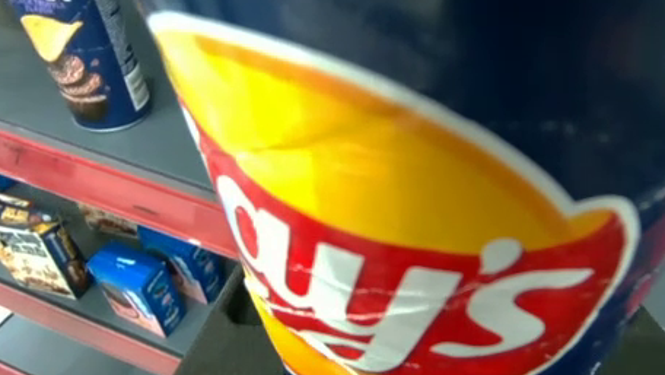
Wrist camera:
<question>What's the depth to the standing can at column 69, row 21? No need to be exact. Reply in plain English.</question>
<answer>Around 36cm.</answer>
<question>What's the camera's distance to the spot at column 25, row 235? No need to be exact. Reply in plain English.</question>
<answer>That's 70cm.</answer>
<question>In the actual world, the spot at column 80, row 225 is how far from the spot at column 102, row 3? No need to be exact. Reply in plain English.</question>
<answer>I'd say 47cm.</answer>
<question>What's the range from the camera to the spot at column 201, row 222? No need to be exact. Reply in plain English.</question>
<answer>The camera is 38cm from the spot at column 201, row 222.</answer>
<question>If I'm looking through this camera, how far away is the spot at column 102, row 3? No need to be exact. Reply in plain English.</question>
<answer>Somewhere near 36cm.</answer>
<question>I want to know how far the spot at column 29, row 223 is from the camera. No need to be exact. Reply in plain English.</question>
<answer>70cm.</answer>
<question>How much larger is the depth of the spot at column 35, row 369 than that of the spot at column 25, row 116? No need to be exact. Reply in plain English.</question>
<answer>Around 67cm, I think.</answer>
